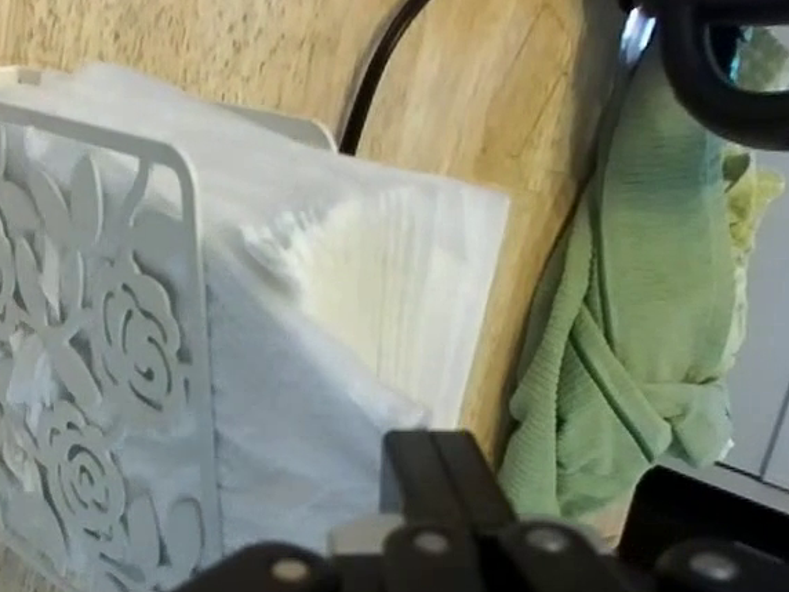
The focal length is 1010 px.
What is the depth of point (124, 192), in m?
0.223
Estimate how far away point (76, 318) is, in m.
0.257
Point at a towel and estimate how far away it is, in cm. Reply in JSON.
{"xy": [639, 312], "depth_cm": 56.3}
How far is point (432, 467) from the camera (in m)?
0.152
